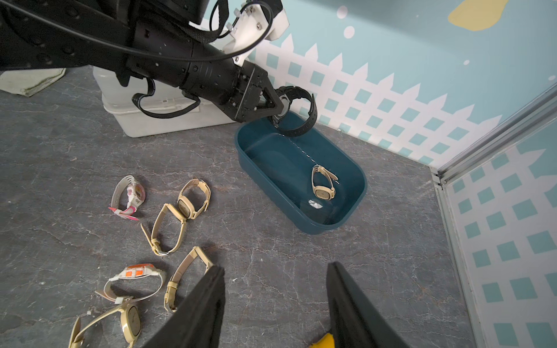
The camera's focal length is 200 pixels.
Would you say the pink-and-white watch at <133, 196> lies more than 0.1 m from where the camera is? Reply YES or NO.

YES

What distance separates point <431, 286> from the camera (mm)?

Roughly 342 mm

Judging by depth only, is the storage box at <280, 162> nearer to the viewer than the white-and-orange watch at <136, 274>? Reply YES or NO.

NO

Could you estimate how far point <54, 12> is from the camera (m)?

Roughly 0.128 m

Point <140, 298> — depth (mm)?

Roughly 254 mm

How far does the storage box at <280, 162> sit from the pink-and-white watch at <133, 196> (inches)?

Roughly 10.5 in

